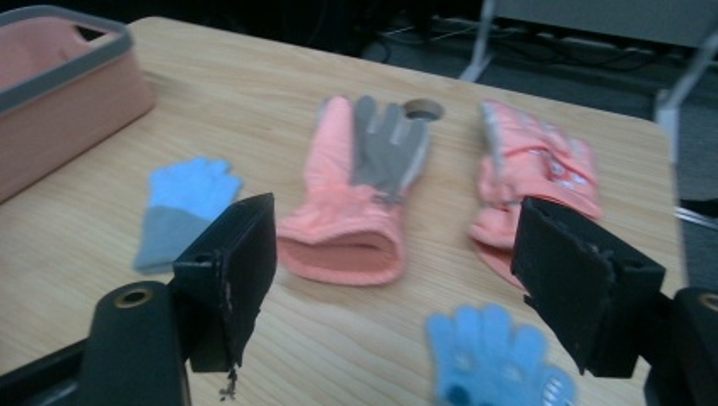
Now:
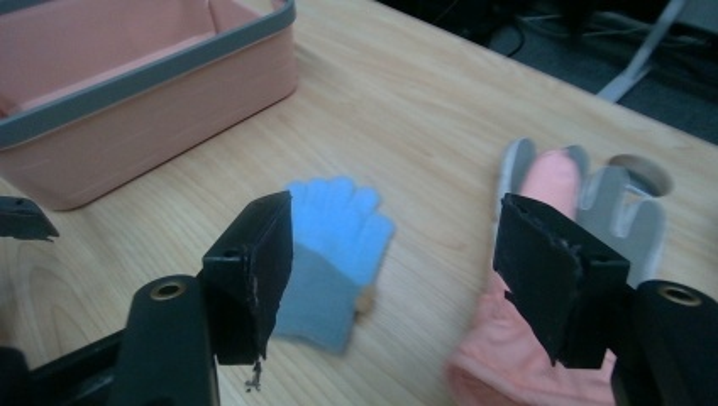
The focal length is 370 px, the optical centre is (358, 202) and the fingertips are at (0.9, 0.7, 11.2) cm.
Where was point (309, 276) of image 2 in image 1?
[172, 225]
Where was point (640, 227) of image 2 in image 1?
[411, 137]
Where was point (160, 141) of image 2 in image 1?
[27, 161]
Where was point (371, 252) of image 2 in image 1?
[223, 200]
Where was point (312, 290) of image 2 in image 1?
[175, 232]
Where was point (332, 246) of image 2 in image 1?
[190, 202]
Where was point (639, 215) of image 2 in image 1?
[411, 131]
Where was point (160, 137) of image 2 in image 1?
[26, 158]
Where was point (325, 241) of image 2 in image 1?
[184, 200]
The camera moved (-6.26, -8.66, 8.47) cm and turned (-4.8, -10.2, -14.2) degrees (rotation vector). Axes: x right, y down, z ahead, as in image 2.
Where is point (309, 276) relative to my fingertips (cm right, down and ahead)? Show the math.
Match in image 1: (172, 225)
Lens distortion: small
Without the rotation = (172, 225) rotated by (4.8, 10.2, 14.2) degrees = (251, 158)
Parallax in y = 158 − 276 = -118 px
Pixels from centre = 158 − 202 = -44 px
Depth = (focal length × move down − pixels from centre × move ahead) / parallax = (370 × (-8.66) − (-44) × 8.47) / (-118) = (-3204.2 − (-372.68)) / (-118) = -2831.52 / (-118) = 24.0 cm
Right of the camera = (x − centre x) × depth / focal length = (309 − 358) × 24.0 / 370 = -3.2 cm
Down from the camera = (y − centre y) × depth / focal length = (276 − 202) × 24.0 / 370 = 4.8 cm
From the fingertips = (right, down, depth) − fingertips = (-3.2, 4.8, 24.0) − (0.9, 0.7, 11.2) = (-4.1, 4.1, 12.8) cm
Between the fingers? no
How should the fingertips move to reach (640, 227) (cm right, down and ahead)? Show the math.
Match in image 1: (411, 137)
Lens distortion: small
Without the rotation = (411, 137) rotated by (4.8, 10.2, 14.2) degrees = (501, 125)
Parallax in x = 501 − 640 = -139 px
Pixels from centre = 501 − 358 = 143 px
Depth = (focal length × move right − pixels from centre × move ahead) / parallax = (370 × (-6.26) − 143 × 8.47) / (-139) = (-2316.2 − 1211.21) / (-139) = -3527.41 / (-139) = 25.4 cm
Right of the camera ≈ 19.7 cm
Down from the camera ≈ 1.7 cm
From the fingertips = (right, down, depth) − fingertips = (19.7, 1.7, 25.4) − (0.9, 0.7, 11.2) = (18.8, 1.0, 14.2) cm
Between the fingers? no
